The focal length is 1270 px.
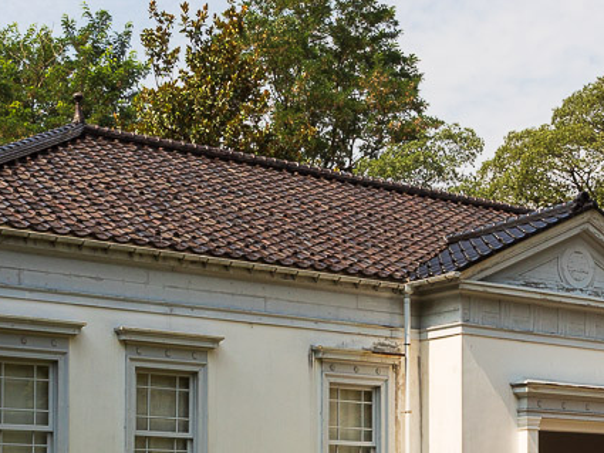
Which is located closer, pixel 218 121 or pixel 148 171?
pixel 148 171

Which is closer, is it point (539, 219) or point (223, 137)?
point (539, 219)

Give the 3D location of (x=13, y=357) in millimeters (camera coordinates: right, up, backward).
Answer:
(-4002, -1813, -17578)

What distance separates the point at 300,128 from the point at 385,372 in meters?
23.7

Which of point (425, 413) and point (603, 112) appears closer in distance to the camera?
point (425, 413)

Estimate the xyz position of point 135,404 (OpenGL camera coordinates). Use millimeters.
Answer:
(-2442, -2605, -18542)

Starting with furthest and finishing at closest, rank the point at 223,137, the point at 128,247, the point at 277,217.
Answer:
the point at 223,137 > the point at 277,217 > the point at 128,247

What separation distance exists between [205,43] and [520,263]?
2237 centimetres

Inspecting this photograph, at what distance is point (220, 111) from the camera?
4000 cm

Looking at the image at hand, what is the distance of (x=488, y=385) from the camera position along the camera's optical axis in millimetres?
20469

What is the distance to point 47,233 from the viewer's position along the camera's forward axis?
17.7m

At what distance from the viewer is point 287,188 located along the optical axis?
23.7 m

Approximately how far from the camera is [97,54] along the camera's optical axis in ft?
161

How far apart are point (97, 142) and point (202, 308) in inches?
192

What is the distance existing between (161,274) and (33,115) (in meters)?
25.1

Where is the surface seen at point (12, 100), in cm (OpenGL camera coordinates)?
(-947, 411, -4206)

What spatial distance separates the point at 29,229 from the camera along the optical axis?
17.7 m

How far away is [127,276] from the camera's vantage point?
18.6 m

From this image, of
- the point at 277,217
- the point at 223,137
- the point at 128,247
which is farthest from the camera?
the point at 223,137

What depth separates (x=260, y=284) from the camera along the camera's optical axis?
19806mm

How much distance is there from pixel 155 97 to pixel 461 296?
2138cm

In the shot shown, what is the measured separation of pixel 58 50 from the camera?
47285 mm

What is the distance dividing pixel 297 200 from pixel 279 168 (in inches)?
71.5
